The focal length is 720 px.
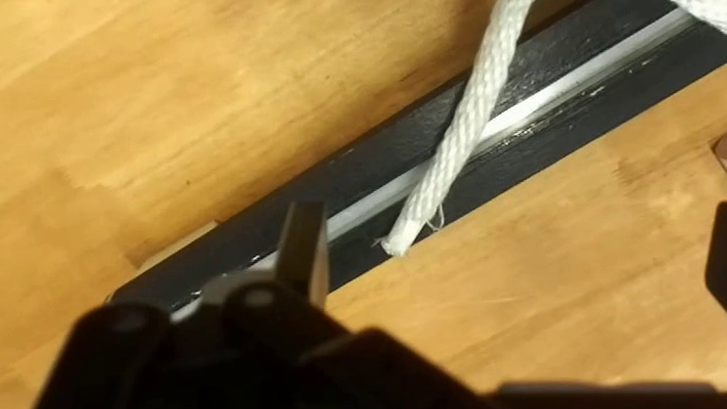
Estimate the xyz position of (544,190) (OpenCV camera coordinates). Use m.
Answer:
(0.115, -0.009, 0.451)

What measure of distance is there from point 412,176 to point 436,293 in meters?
0.126

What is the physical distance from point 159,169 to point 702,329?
38.0 centimetres

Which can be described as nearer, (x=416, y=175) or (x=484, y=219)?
(x=416, y=175)

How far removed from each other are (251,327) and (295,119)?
332 mm

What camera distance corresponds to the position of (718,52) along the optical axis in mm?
355

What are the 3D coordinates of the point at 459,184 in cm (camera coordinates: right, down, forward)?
(5.2, -1.1, 38.9)

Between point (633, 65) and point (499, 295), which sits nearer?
point (633, 65)

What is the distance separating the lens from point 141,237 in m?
0.473

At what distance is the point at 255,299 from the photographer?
11.5 cm

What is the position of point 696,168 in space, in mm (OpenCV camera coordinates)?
(209, -22, 442)

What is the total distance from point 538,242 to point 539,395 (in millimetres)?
384

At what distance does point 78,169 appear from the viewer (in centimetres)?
45.2

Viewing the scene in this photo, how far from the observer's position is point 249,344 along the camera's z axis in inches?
4.27

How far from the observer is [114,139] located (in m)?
0.443

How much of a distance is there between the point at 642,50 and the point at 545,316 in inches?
8.22

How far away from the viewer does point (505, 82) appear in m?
0.357

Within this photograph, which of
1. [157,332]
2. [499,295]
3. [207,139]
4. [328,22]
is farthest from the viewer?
[499,295]

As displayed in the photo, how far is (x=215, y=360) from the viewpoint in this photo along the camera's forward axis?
11.4cm

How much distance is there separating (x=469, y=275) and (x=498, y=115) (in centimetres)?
14.3

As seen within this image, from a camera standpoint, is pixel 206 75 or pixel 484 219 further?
pixel 484 219

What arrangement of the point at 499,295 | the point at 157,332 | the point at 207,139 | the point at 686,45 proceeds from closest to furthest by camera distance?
the point at 157,332
the point at 686,45
the point at 207,139
the point at 499,295

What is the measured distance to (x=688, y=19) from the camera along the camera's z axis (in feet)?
1.140
